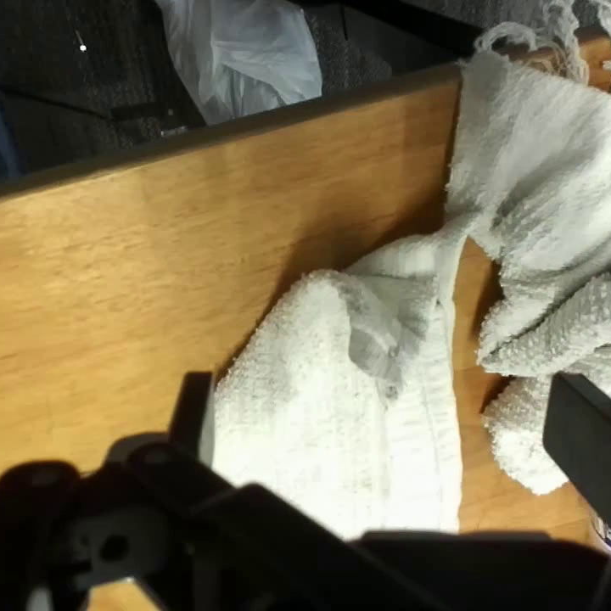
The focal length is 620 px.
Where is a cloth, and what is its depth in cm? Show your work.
Position in the image: (336, 425)
Opposite edges: (227, 373), (450, 380)
Size in pixels = sqrt((450 - 227)^2 + (380 - 373)^2) = 223 px
Real size: about 10.4 cm
Distance from the camera = focal length * real size / size in pixels = 620 * 10.4 / 223 = 28.9 cm
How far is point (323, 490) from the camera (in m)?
0.330
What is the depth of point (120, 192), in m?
0.234
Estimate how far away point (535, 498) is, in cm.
38.9
